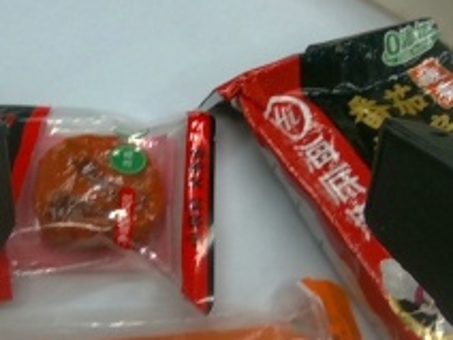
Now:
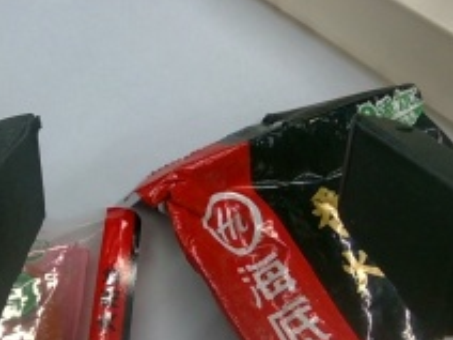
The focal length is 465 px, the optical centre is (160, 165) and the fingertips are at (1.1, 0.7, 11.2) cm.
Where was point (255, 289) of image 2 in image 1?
[308, 161]
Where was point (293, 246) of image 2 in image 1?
[336, 132]
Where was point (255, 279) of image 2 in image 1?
[307, 154]
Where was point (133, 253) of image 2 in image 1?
[211, 141]
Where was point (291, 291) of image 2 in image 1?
[335, 161]
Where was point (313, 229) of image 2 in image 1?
[350, 123]
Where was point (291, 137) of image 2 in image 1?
[331, 57]
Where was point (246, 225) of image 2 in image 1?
[298, 119]
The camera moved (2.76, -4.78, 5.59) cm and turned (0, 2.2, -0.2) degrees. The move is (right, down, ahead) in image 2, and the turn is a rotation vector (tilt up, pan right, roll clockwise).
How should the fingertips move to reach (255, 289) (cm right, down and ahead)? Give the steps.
Same point in image 1: (308, 161)
Lens distortion: small
With the camera's turn undone = (308, 161) rotated by (0, -2.2, 0.2) degrees = (289, 162)
Disparity in y = 162 - 289 = -127 px
Pixels from centre = 162 - 165 = -3 px
Depth = (focal length * move down - pixels from centre * move ahead) / disparity = (465 * (-4.78) - (-3) * 5.59) / (-127) = (-2222.7 - (-16.77)) / (-127) = -2205.93 / (-127) = 17.4 cm
Right of the camera = (x - centre x) * depth / focal length = (255 - 160) * 17.4 / 465 = 3.6 cm
Down from the camera = (y - centre y) * depth / focal length = (289 - 165) * 17.4 / 465 = 4.6 cm
Offset = (right, down, depth) - fingertips = (3.6, 4.6, 17.4) - (1.1, 0.7, 11.2) = (2.5, 3.9, 6.2) cm
If I closed now, would that point be between the fingertips? no
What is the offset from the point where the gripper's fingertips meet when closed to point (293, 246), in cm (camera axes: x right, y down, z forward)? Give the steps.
Same point in image 1: (336, 132)
Lens distortion: small
With the camera's turn undone = (336, 132) rotated by (0, -2.2, 0.2) degrees = (316, 133)
Disparity in y = 133 - 246 = -113 px
Pixels from centre = 133 - 165 = -32 px
Depth = (focal length * move down - pixels from centre * move ahead) / disparity = (465 * (-4.78) - (-32) * 5.59) / (-113) = (-2222.7 - (-178.88)) / (-113) = -2043.82 / (-113) = 18.1 cm
Right of the camera = (x - centre x) * depth / focal length = (293 - 160) * 18.1 / 465 = 5.2 cm
Down from the camera = (y - centre y) * depth / focal length = (246 - 165) * 18.1 / 465 = 3.2 cm
Offset = (right, down, depth) - fingertips = (5.2, 3.2, 18.1) - (1.1, 0.7, 11.2) = (4.1, 2.5, 6.9) cm
If I closed now, would that point be between the fingertips? no
